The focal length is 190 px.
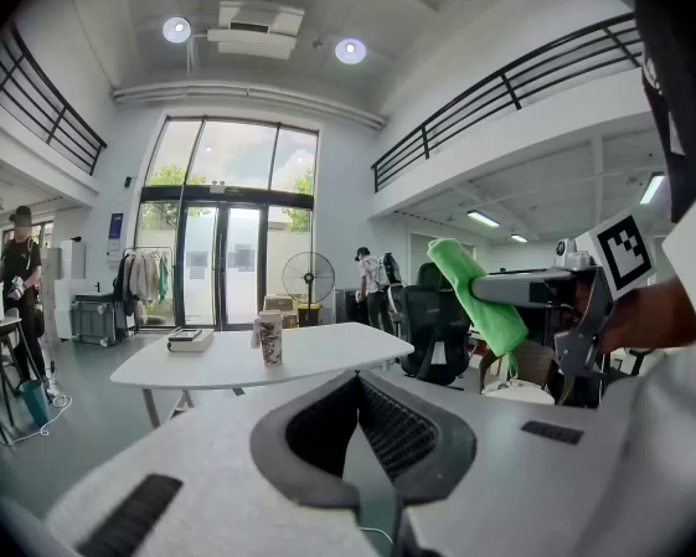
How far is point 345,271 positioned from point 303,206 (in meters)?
1.619

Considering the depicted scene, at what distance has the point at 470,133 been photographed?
1.953 meters

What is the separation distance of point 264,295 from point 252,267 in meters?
0.598

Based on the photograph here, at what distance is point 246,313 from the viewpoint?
3350mm

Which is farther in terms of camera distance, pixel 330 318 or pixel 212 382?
pixel 330 318

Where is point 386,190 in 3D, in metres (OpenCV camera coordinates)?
(0.757, -1.760, 3.471)

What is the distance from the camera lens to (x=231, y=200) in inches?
122.87

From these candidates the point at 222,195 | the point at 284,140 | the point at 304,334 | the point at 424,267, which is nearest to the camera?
the point at 304,334

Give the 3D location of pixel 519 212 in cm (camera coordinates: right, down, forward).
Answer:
(394.0, -153.3, 324.1)

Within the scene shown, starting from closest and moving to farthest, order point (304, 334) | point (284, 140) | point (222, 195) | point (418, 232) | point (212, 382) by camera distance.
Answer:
1. point (212, 382)
2. point (304, 334)
3. point (222, 195)
4. point (284, 140)
5. point (418, 232)

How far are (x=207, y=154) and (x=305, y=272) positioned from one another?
3232 millimetres

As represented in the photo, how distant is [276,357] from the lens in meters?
0.611

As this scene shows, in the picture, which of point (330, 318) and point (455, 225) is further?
point (455, 225)

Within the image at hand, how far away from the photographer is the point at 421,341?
120.4 centimetres

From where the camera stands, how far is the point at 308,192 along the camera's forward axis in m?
3.792

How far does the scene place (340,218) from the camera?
3789 mm

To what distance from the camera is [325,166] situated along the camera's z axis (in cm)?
365.1

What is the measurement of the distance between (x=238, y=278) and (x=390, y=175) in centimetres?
366.9

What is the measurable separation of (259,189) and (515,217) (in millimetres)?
5854

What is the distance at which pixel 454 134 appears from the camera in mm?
2128

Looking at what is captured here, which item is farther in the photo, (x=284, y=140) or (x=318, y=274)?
(x=284, y=140)

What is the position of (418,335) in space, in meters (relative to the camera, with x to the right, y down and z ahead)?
(0.484, 0.394, 1.203)

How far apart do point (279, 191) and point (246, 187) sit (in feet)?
2.197
